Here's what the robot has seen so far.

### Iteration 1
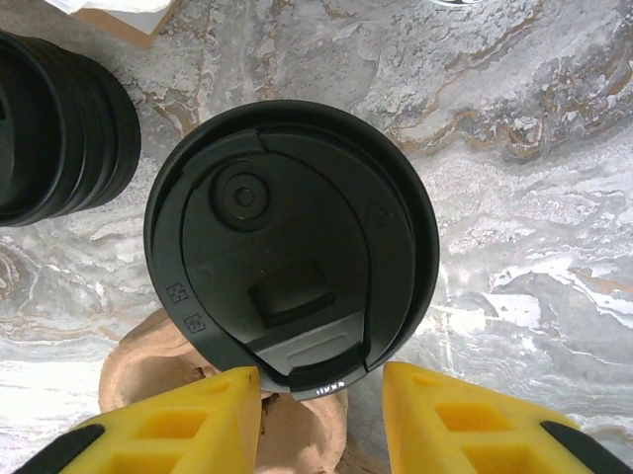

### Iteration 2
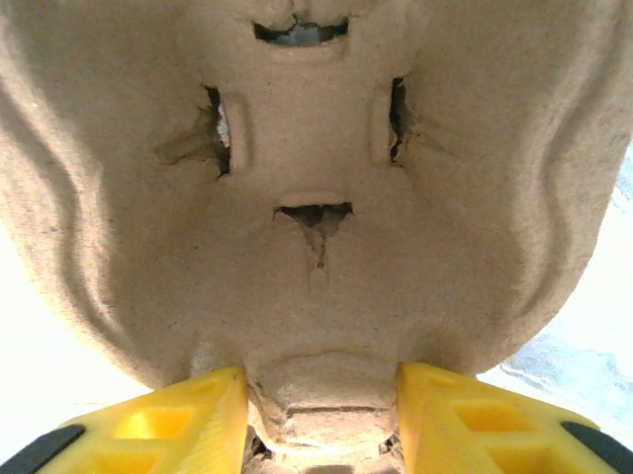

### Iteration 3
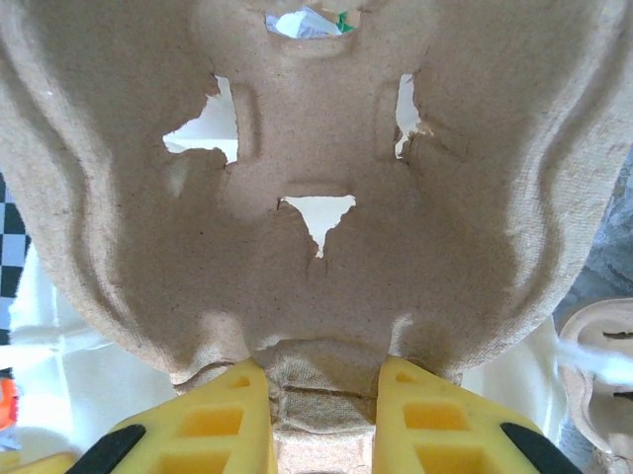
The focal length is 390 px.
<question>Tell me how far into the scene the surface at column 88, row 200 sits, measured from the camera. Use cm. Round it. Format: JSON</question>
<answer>{"estimate_cm": 7}</answer>
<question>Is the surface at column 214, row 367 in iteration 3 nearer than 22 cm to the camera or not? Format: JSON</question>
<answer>{"estimate": true}</answer>
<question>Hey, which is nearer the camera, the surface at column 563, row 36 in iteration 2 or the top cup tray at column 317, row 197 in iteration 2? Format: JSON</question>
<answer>{"estimate": "surface at column 563, row 36 in iteration 2"}</answer>
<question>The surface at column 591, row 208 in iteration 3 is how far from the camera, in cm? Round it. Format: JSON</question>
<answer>{"estimate_cm": 7}</answer>
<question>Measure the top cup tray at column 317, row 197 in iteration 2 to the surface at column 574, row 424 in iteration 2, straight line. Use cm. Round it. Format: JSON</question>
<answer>{"estimate_cm": 7}</answer>
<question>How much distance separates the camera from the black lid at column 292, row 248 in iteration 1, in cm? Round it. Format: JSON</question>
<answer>{"estimate_cm": 10}</answer>
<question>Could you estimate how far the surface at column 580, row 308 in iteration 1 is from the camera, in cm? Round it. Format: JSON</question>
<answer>{"estimate_cm": 22}</answer>
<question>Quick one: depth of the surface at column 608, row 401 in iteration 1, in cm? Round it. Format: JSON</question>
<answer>{"estimate_cm": 24}</answer>
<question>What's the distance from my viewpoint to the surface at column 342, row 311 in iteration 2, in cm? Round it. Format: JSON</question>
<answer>{"estimate_cm": 9}</answer>
